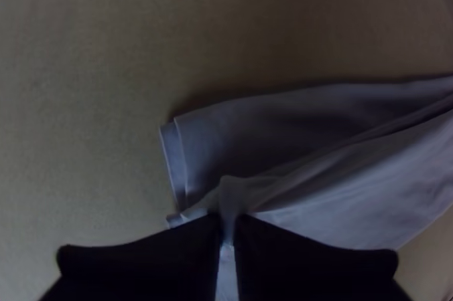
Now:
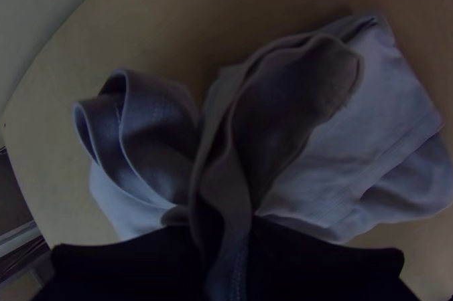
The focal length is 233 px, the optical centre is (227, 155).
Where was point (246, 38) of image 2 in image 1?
[338, 22]
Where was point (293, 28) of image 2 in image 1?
[376, 36]
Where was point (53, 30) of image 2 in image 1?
out of view
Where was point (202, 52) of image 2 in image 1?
[292, 10]
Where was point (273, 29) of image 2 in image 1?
[360, 27]
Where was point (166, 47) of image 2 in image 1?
out of view
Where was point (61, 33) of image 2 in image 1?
out of view
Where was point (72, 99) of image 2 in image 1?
out of view
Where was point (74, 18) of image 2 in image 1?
out of view
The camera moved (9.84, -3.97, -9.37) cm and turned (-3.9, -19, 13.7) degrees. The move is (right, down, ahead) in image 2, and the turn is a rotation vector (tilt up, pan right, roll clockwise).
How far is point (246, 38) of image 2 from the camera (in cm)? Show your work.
Match in image 1: (338, 22)
Lens distortion: too large to triangulate
Estimated depth ≈ 21.9 cm
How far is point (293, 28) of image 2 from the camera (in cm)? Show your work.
Match in image 1: (376, 36)
Lens distortion: too large to triangulate
Estimated depth ≈ 20.9 cm
